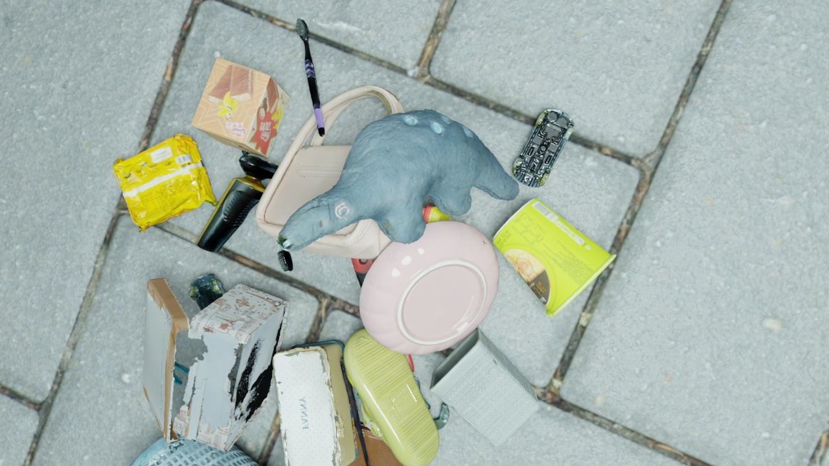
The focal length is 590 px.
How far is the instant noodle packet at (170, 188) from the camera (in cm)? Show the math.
Opposite edges: (122, 195), (204, 166)
True size parallel to the image plane ≈ 12.2 cm
Apparent size = √((204 - 122)² + (195 - 166)²) = 87 px
Depth = focal length · true size / apparent size = 590 · 12.2 / 87 = 82.7 cm
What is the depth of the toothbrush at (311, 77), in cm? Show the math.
Opposite edges: (299, 18), (324, 134)
True size parallel to the image plane ≈ 15.9 cm
Apparent size = √((324 - 299)² + (134 - 18)²) = 119 px
Depth = focal length · true size / apparent size = 590 · 15.9 / 119 = 78.8 cm
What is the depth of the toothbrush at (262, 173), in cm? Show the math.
Opposite edges: (245, 151), (292, 270)
True size parallel to the image plane ≈ 18.0 cm
Apparent size = √((292 - 245)² + (270 - 151)²) = 128 px
Depth = focal length · true size / apparent size = 590 · 18.0 / 128 = 83.0 cm
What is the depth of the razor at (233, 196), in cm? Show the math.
Opposite edges: (260, 157), (211, 252)
True size parallel to the image plane ≈ 14.7 cm
Apparent size = √((260 - 211)² + (252 - 157)²) = 107 px
Depth = focal length · true size / apparent size = 590 · 14.7 / 107 = 81.1 cm
